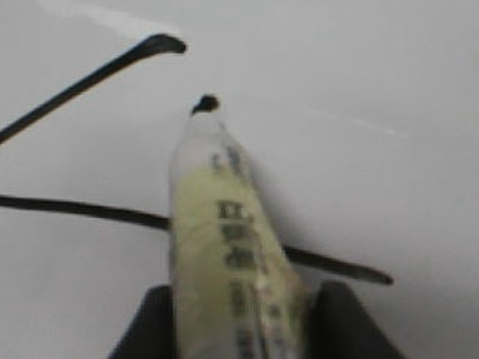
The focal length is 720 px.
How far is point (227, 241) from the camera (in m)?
0.106
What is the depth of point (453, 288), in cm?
14.9
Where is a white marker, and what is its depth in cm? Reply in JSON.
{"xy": [239, 297], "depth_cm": 9.7}
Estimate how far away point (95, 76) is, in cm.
17.8
